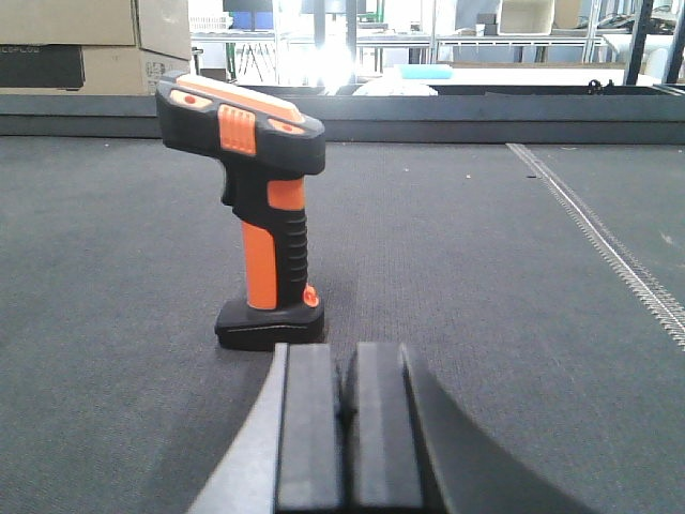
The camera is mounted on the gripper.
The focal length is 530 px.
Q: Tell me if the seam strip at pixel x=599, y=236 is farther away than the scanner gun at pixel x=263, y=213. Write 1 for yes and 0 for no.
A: 1
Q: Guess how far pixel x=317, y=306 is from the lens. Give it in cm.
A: About 38.7 centimeters.
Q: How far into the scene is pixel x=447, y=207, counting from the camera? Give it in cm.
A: About 65.9 centimeters.
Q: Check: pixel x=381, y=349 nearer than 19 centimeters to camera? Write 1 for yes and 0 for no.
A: 1
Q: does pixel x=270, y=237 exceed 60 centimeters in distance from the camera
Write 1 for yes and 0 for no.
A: 0
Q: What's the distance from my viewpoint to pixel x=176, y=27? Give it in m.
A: About 1.130 meters.
